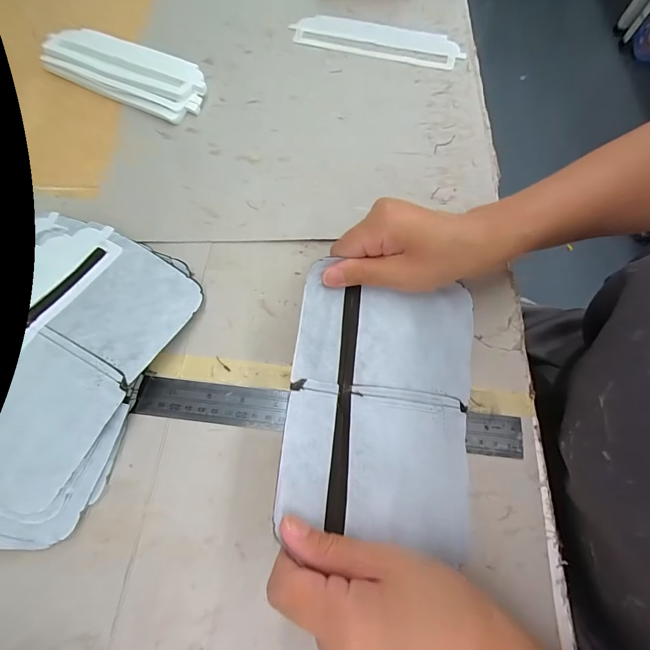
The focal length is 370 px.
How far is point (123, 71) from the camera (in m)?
0.39
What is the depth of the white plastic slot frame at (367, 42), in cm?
41.2
